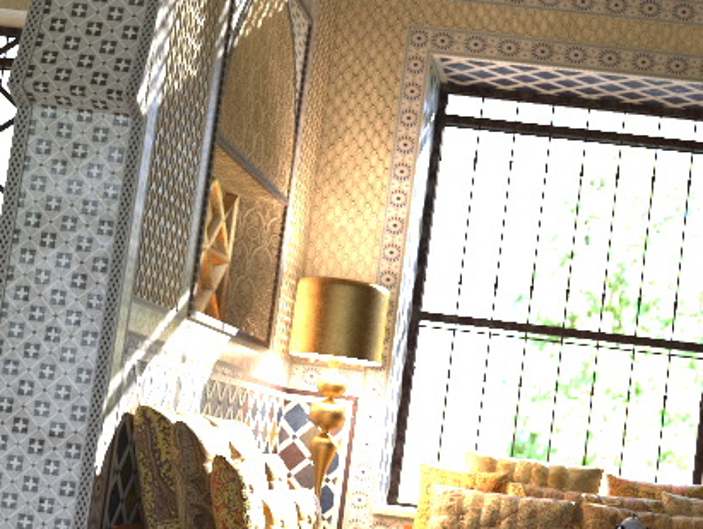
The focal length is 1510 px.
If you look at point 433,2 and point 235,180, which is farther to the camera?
point 433,2

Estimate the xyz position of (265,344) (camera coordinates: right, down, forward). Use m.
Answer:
(-0.66, 0.63, 11.89)

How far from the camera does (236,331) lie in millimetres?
10890

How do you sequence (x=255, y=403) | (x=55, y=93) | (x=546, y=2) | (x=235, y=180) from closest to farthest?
(x=55, y=93), (x=235, y=180), (x=255, y=403), (x=546, y=2)

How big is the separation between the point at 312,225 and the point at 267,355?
158cm

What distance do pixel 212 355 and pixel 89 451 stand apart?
2390 millimetres

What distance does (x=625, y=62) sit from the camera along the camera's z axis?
13009 millimetres

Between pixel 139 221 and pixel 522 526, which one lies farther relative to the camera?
pixel 522 526

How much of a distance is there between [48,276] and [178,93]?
55.7 inches

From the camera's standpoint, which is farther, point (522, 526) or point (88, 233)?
point (522, 526)

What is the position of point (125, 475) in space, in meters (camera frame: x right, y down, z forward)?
(-1.27, 1.20, 8.72)

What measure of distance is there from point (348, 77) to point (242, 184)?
2.45 meters

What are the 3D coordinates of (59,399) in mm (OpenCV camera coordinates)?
(-1528, 715, 8132)

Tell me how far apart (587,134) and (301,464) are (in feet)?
13.2

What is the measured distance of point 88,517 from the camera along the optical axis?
8.01 m

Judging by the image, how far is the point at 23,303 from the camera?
8.23 metres

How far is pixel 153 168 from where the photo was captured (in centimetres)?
860

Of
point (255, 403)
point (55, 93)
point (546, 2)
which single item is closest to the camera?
point (55, 93)

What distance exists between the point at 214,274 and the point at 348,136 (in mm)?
2474

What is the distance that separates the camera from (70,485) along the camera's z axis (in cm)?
806

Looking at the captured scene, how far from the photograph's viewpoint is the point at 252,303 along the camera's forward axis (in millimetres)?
11855

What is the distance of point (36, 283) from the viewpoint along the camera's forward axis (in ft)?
27.0

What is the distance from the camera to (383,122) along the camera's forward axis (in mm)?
13252
